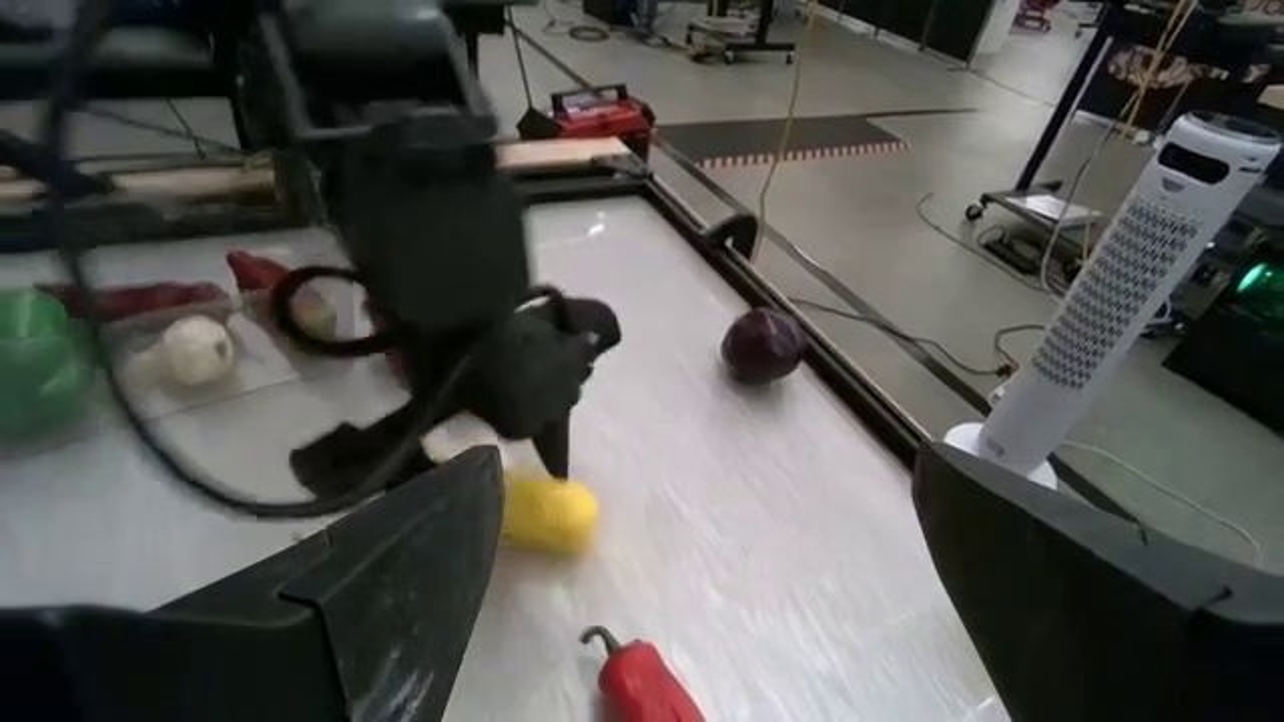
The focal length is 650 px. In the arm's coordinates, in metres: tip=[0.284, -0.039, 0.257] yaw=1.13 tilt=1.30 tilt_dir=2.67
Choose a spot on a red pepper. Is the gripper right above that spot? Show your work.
Red pepper: pixel (638, 684)
Spot straight below the gripper: below the picture
Gap right in the picture ≈ 0.011 m
Gap up in the picture ≈ 0.085 m
Picture right, in the arm's axes = (cos(yaw), sin(yaw)) = (cos(1.13), sin(1.13)) = (0.427, 0.904)
Picture up, in the arm's axes = (-sin(yaw), cos(yaw)) = (-0.904, 0.427)
Move = gap right × picture right + gap up × picture up = 0.011 × (0.427, 0.904) + 0.085 × (-0.904, 0.427) = (-0.072, 0.046) m
Goal = tip + move = (0.284, -0.039) + (-0.072, 0.046) = (0.212, 0.007) m
Distance to move = √((-0.072)² + 0.046²) = 0.085 m
Lined up (within 0.02 m)? 0.085 ≥ 0.02, so no
